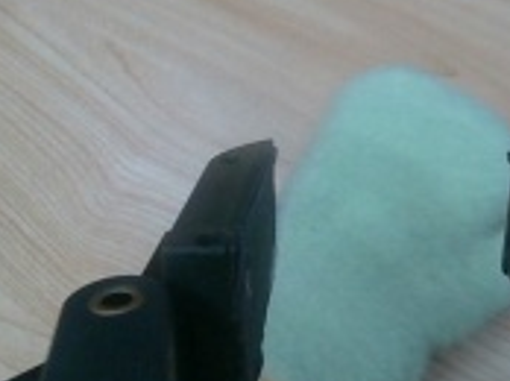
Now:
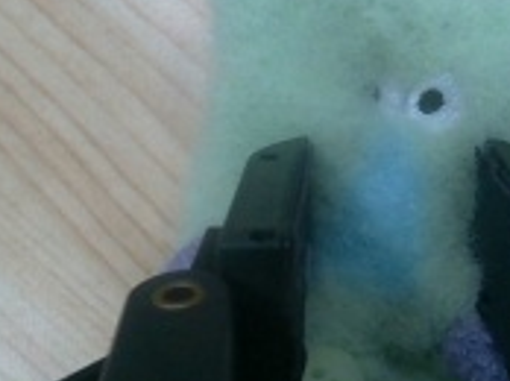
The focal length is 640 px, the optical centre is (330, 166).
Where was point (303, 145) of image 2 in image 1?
moved
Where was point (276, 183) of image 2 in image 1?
on the gripper
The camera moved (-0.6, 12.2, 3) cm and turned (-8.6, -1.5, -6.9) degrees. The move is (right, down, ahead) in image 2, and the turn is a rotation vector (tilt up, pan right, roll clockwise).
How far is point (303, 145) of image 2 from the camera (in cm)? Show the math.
Match in image 1: it moved, so can't triangulate
Depth ≈ 8.8 cm
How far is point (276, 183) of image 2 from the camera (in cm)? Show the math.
Match in image 1: it moves with the camera, so can't triangulate
Depth ≈ 7.9 cm
